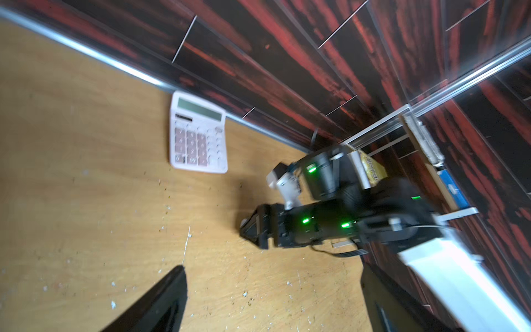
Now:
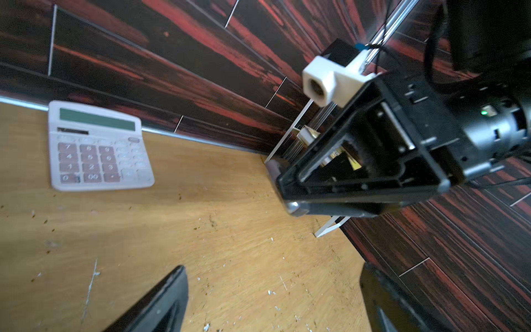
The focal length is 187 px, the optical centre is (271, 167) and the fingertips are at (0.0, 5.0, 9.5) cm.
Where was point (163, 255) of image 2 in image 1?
[225, 233]
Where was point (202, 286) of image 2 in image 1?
[246, 264]
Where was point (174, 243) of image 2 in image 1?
[232, 224]
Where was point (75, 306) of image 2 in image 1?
[179, 254]
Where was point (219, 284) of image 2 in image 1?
[256, 266]
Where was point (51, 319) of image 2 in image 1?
[168, 259]
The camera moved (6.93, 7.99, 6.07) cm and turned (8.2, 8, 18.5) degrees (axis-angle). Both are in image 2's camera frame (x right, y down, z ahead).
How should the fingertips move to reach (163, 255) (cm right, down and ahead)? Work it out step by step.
In image 1: (225, 233)
Lens distortion: small
Corrected for the turn = (225, 233) rotated by (-8.2, -8, -18.5) degrees = (223, 285)
Parallax in x = 223 - 163 = 60 px
Pixels from centre = 223 - 271 = -48 px
Depth = (focal length · move right - pixels from centre · move ahead) / parallax = (187 · 6.93 - (-48) · 6.07) / 60 = (1295.91 - (-291.36)) / 60 = 1587.27 / 60 = 26.5 cm
Right of the camera ≈ -15.6 cm
Down from the camera ≈ 11.7 cm
Offset = (right, down, depth) - fingertips = (-15.6, 11.7, 26.5) - (0.0, 5.0, 9.5) = (-15.6, 6.7, 17.0) cm
Would closing now pinch that exact spot? no
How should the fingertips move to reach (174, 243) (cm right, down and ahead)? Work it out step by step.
In image 1: (232, 224)
Lens distortion: small
Corrected for the turn = (232, 224) rotated by (-8.2, -8, -18.5) degrees = (228, 272)
Parallax in x = 228 - 174 = 54 px
Pixels from centre = 228 - 271 = -43 px
Depth = (focal length · move right - pixels from centre · move ahead) / parallax = (187 · 6.93 - (-43) · 6.07) / 54 = (1295.91 - (-261.01)) / 54 = 1556.92 / 54 = 28.8 cm
Right of the camera ≈ -15.1 cm
Down from the camera ≈ 10.9 cm
Offset = (right, down, depth) - fingertips = (-15.1, 10.9, 28.8) - (0.0, 5.0, 9.5) = (-15.1, 5.9, 19.3) cm
Would closing now pinch that exact spot? no
